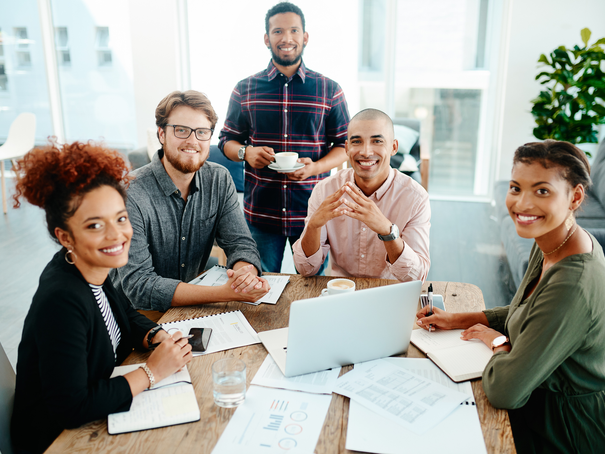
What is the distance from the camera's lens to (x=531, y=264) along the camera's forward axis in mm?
1431

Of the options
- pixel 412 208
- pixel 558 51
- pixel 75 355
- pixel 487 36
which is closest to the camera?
pixel 75 355

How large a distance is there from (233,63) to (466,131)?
276cm

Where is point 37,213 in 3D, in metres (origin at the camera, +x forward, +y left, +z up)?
(5.19, 2.81, 0.15)

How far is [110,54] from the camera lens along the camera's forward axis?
586cm

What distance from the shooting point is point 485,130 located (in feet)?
17.7

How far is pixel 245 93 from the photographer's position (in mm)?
2586

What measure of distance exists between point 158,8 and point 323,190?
4.42 meters

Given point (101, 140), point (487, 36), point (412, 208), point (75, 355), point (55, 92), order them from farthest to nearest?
point (55, 92), point (487, 36), point (412, 208), point (101, 140), point (75, 355)

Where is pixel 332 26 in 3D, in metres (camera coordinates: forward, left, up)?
(5.33, -0.32, 2.17)

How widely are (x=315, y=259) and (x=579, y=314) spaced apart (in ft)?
3.14

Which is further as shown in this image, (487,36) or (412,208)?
(487,36)

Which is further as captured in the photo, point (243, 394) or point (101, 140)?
point (101, 140)

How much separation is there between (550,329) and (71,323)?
42.0 inches

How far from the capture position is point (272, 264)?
8.54 feet

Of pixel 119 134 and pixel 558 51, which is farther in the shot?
pixel 119 134

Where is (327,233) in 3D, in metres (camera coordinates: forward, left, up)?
(2.03, -0.10, -0.03)

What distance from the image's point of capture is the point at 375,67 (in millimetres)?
5441

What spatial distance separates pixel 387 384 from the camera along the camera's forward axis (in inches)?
46.0

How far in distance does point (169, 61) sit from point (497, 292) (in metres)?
4.28

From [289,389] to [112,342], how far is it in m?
0.52

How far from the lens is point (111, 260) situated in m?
1.21

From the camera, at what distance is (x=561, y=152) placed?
1.23 metres
